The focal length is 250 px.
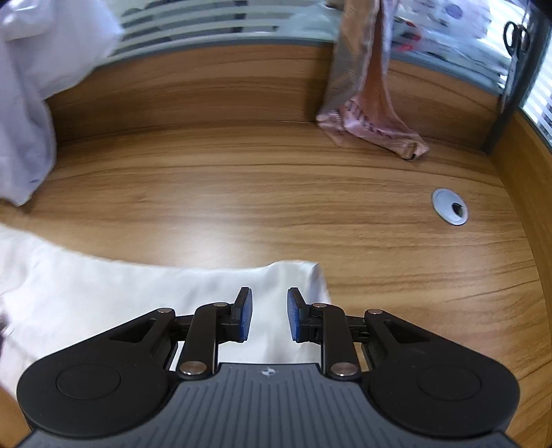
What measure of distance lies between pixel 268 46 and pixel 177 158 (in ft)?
0.614

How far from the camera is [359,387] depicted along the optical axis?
4.7cm

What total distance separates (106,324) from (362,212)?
26.5 centimetres

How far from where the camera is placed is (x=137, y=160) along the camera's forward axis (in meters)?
0.303

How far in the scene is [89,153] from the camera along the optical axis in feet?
1.080

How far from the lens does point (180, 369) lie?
53mm

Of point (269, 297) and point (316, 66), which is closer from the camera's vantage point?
point (269, 297)

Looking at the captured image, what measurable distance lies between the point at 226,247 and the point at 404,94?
325 millimetres

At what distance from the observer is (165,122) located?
1.166 ft

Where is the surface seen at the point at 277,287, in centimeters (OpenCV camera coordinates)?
(0.7, 4.3, 20.3)

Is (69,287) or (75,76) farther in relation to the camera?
(75,76)

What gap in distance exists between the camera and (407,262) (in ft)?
0.720

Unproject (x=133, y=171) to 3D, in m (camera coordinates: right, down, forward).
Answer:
(-0.171, -0.077, 0.293)

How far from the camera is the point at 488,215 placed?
0.798 ft

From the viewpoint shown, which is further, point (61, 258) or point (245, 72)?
point (245, 72)

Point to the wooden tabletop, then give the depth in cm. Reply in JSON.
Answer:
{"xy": [276, 192], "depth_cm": 26.2}

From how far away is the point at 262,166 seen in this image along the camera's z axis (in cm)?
28.3

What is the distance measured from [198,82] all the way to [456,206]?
378 millimetres
